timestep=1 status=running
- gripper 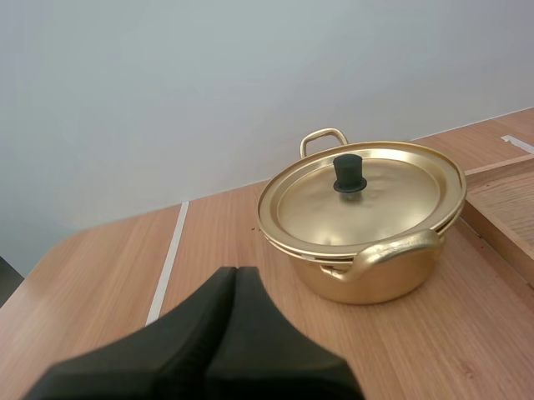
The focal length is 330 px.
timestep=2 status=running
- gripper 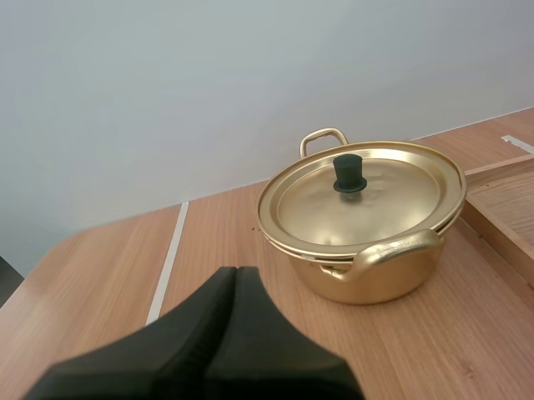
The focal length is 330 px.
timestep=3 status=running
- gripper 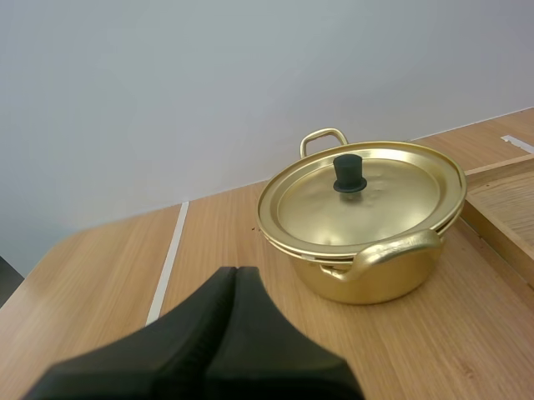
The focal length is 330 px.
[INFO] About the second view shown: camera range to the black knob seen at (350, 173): 258 mm
